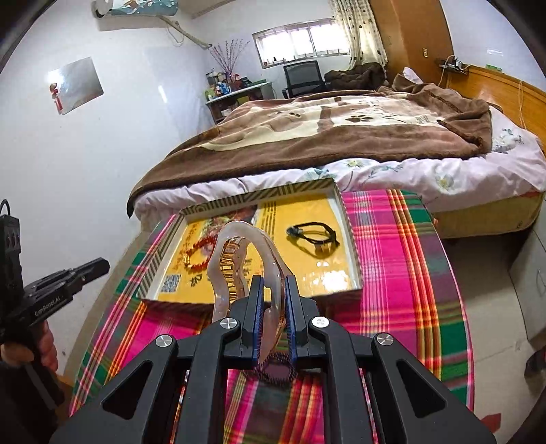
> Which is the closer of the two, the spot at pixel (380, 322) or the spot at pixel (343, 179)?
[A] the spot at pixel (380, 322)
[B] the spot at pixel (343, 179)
[A] the spot at pixel (380, 322)
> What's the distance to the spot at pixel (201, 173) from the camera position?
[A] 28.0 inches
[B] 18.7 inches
[A] 28.0 inches
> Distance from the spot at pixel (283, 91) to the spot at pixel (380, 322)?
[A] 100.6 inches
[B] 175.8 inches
[A] 100.6 inches
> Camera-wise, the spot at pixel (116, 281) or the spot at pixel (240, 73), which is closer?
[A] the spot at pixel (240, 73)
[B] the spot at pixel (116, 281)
[B] the spot at pixel (116, 281)
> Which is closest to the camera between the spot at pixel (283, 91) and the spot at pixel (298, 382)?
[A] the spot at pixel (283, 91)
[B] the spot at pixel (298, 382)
[B] the spot at pixel (298, 382)
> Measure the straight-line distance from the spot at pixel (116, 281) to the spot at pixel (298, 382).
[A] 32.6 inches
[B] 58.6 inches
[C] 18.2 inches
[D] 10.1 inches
[B] 58.6 inches
